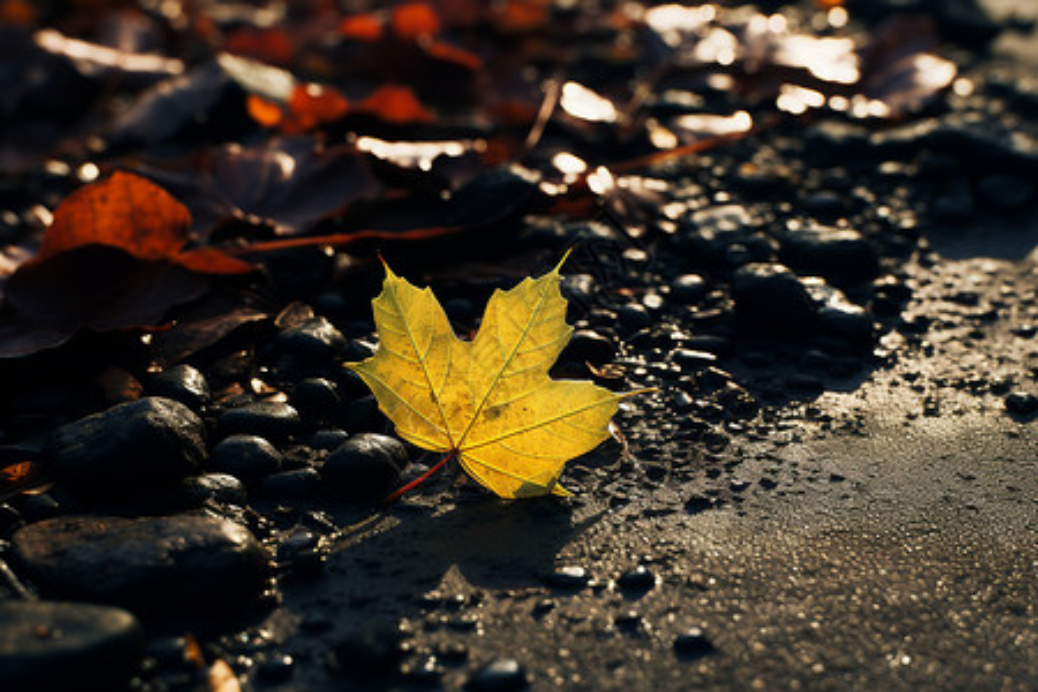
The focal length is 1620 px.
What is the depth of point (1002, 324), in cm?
60.5
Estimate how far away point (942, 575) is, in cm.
45.9
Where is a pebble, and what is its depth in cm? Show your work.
Position in the image: (144, 561)
Edge pixels: (14, 552), (264, 568)
Span in pixels = √((264 - 14)² + (568 - 552)²) = 251 px
True span ≈ 6.8 cm
Distance = focal length · true span / span in pixels = 1620 · 6.8 / 251 = 43.9 cm
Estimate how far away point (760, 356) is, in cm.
57.6
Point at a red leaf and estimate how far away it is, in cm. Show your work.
Position in the image: (118, 220)
Edge pixels: (47, 229), (190, 217)
Span in pixels = √((190 - 47)² + (229 - 217)²) = 144 px
True span ≈ 4.9 cm
Distance = focal length · true span / span in pixels = 1620 · 4.9 / 144 = 55.1 cm
